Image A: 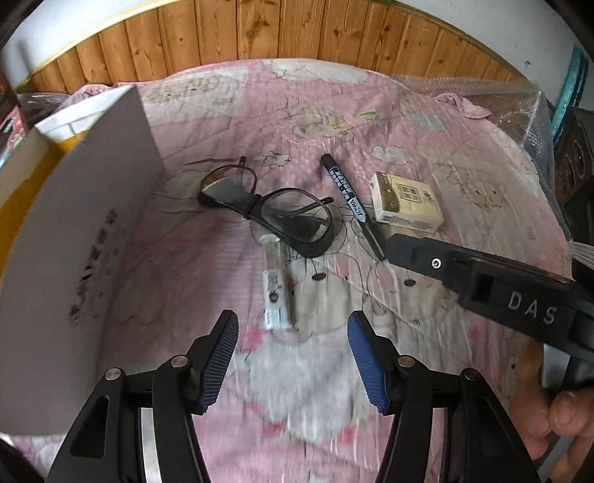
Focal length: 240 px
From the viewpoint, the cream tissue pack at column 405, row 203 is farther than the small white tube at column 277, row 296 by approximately four centimetres.
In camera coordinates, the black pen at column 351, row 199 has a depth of twenty-three centimetres.
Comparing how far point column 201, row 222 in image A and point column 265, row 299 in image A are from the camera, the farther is point column 201, row 222 in image A.
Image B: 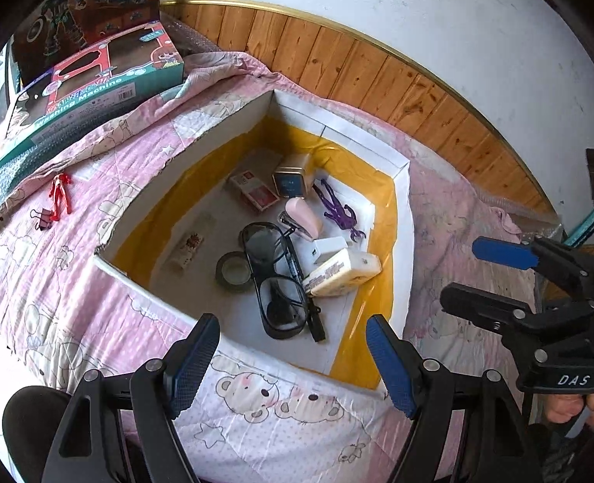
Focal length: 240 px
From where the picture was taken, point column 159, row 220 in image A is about twenty-one centimetres away.
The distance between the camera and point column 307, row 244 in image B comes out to thirty-two centimetres.
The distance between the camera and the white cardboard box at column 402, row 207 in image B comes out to twenty-seven centimetres.
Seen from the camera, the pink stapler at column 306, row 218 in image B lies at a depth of thirty centimetres.
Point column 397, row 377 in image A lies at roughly seven centimetres from the camera.
